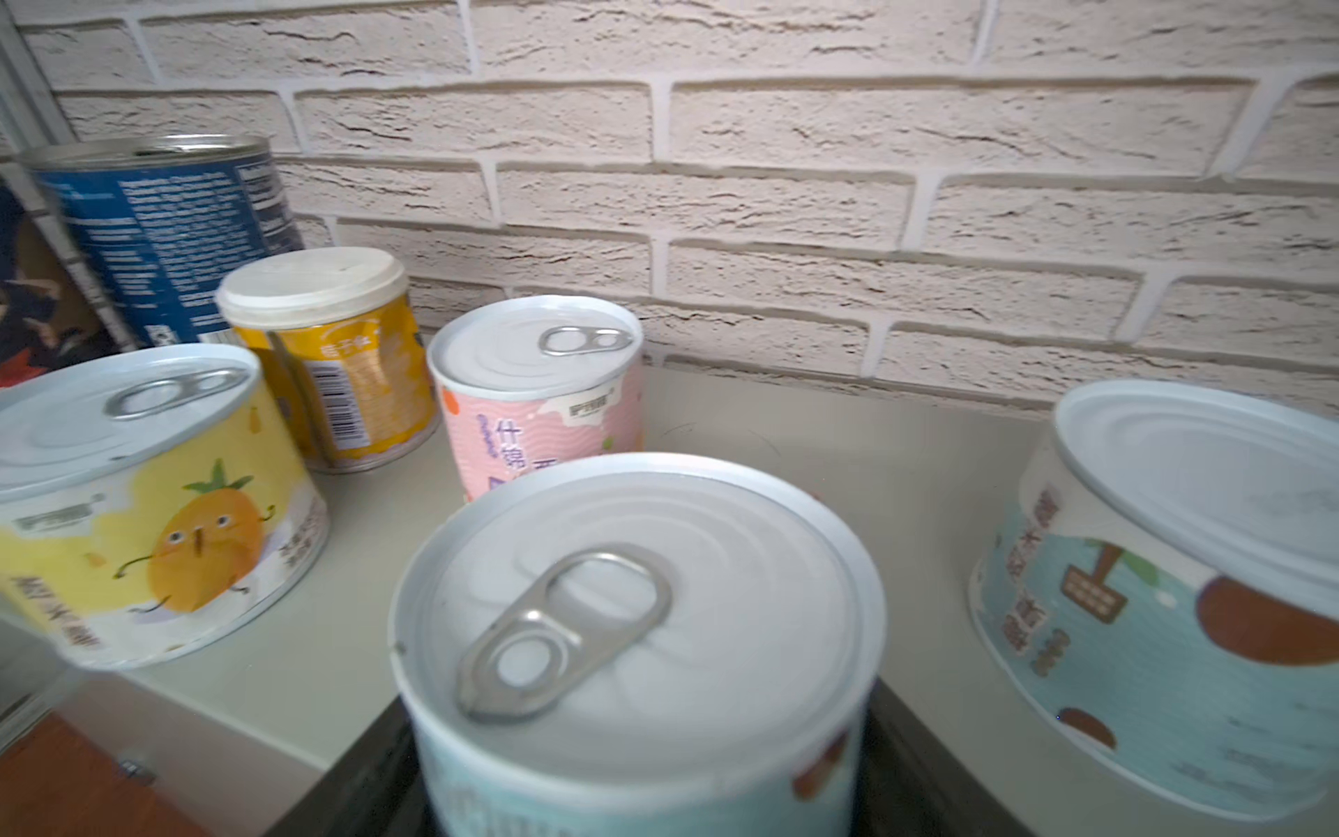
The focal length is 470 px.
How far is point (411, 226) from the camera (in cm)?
41.4
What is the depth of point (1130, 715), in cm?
10.5
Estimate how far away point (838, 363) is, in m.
0.369
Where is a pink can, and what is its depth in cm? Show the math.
Position in the image: (542, 427)
Opposite edges: (443, 412), (641, 355)
Size in the image = sqrt((641 - 443)^2 + (412 - 355)^2) = 206 px
Physical size: about 6.7 cm
Depth = focal length * physical size / size in the image = 470 * 6.7 / 206 = 15.3 cm
